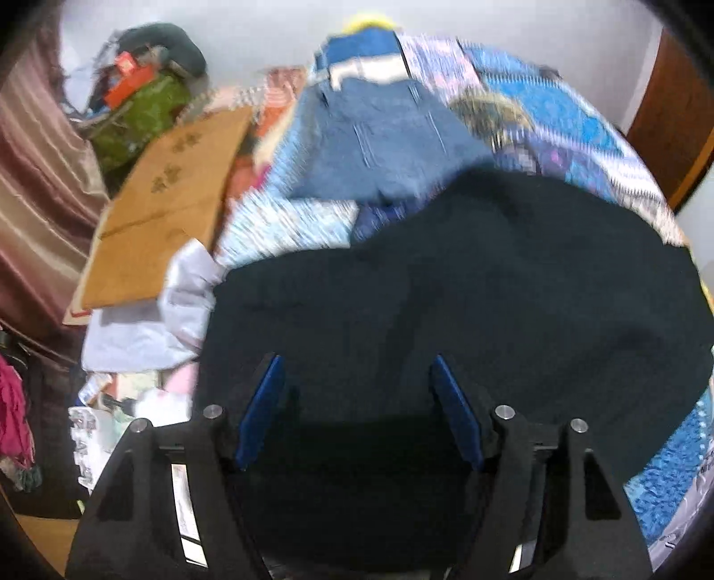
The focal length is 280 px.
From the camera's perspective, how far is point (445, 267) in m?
0.17

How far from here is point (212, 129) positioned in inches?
19.43

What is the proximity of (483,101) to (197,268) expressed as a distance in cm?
48.7

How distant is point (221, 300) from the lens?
18.7 centimetres

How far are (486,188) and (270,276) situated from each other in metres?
0.18

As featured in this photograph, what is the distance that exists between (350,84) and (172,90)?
1209mm

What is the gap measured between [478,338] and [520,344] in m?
0.02

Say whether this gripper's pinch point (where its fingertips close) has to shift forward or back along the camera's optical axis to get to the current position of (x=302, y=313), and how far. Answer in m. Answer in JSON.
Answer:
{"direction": "forward", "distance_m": 0.049}

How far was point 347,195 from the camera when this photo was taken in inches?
11.32

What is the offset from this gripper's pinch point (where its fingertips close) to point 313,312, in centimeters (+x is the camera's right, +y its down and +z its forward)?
(-2.9, -1.9, 4.9)

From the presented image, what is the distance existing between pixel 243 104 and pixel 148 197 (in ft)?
1.40

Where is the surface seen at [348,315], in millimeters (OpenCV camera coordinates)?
(-6, 17, 173)

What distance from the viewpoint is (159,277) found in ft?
1.07

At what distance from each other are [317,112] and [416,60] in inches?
10.79

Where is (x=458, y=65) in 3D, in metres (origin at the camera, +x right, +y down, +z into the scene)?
(0.229, -0.512, 0.442)

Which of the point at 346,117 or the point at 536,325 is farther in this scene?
the point at 346,117

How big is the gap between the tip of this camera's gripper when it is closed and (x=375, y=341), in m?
0.03

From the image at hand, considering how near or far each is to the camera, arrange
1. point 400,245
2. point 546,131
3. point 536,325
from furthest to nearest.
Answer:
1. point 546,131
2. point 400,245
3. point 536,325

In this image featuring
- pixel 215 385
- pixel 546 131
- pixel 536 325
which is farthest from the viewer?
pixel 546 131

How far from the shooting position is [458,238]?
17.8 cm

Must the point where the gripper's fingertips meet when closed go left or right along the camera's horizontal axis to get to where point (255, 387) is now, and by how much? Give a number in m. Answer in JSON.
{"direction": "left", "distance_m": 0.034}

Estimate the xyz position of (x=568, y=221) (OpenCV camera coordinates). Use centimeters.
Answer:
(16.0, -5.1, 15.9)

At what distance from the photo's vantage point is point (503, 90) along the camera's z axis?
1.352 ft

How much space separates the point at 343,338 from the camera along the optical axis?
0.537 feet

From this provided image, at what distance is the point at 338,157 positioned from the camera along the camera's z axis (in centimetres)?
34.1

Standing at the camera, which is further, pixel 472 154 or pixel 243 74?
pixel 243 74
